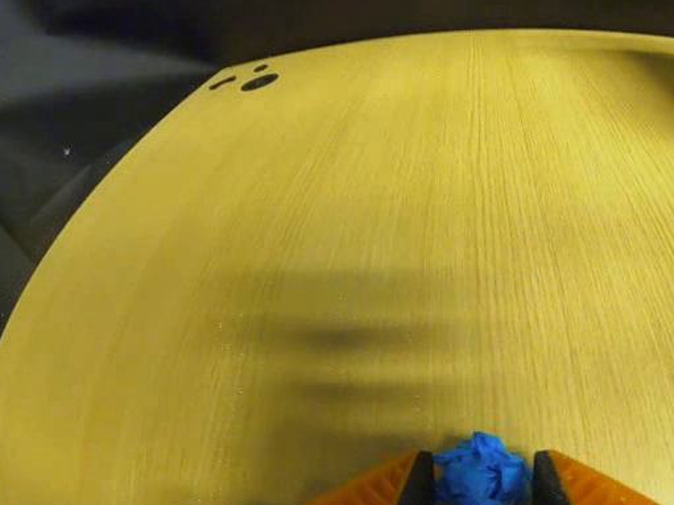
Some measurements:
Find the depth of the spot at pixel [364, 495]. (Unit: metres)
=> about 0.109 m
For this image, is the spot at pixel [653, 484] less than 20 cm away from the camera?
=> yes
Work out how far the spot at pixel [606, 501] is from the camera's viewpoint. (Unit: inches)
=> about 3.2 in
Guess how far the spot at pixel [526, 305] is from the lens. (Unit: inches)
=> about 7.4 in
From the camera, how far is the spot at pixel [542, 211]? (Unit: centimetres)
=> about 22.9 cm
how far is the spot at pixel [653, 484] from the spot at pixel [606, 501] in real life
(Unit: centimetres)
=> about 5.8 cm
